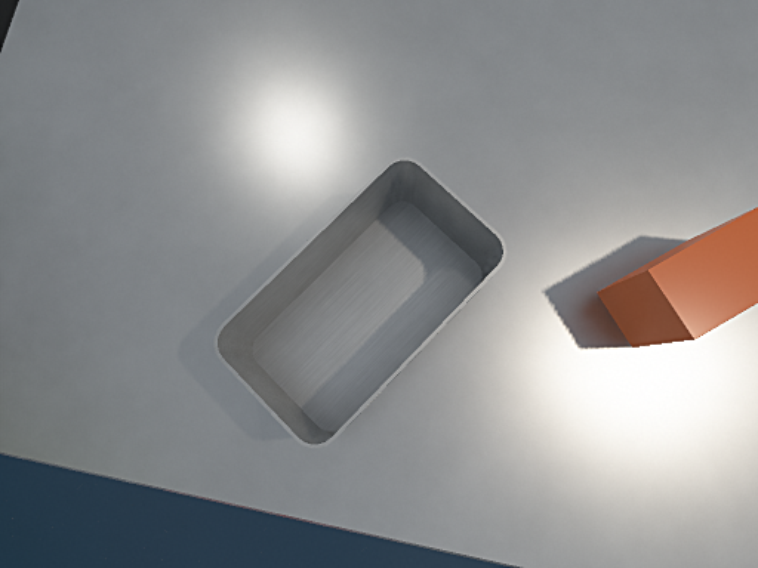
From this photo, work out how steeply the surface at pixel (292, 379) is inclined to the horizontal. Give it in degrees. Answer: Approximately 0°
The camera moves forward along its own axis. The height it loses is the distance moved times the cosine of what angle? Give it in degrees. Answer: Approximately 10°
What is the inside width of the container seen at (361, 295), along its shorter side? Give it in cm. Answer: Approximately 10.0 centimeters
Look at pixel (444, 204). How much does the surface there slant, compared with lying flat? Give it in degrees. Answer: Approximately 90°
